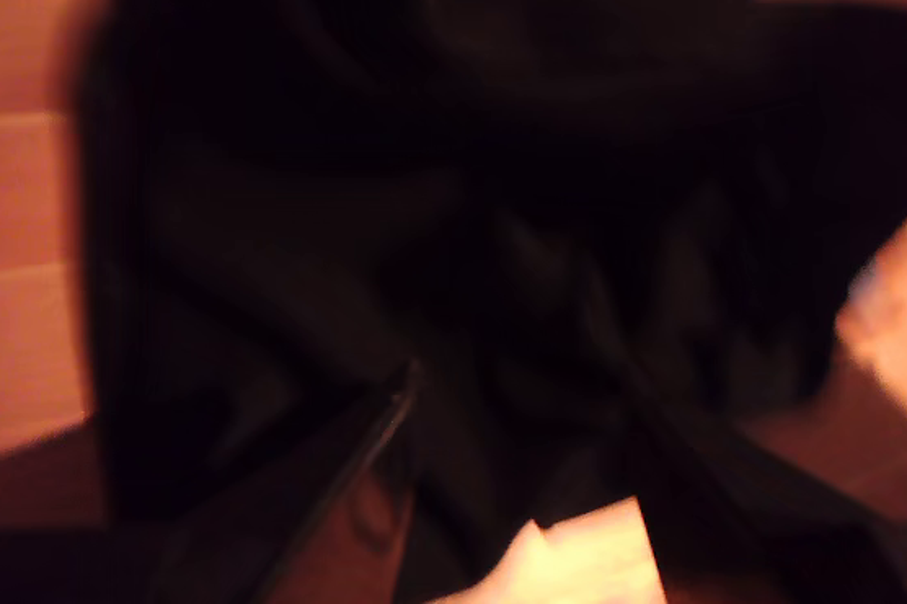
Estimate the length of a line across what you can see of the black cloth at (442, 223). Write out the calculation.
Real size ≈ 28.9 cm
Edges: (84, 163), (844, 292)
Size in the image = √((844 − 84)² + (292 − 163)²) = 771 px
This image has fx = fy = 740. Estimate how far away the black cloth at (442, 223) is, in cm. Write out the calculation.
Distance from the camera = focal length × real size / size in the image = 740 × 28.9 / 771 = 27.7 cm
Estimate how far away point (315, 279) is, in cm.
24.3
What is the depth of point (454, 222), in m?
0.264
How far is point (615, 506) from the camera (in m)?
0.254
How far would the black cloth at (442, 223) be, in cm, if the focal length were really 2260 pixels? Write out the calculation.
Distance from the camera = focal length × real size / size in the image = 2260 × 28.9 / 771 = 84.7 cm
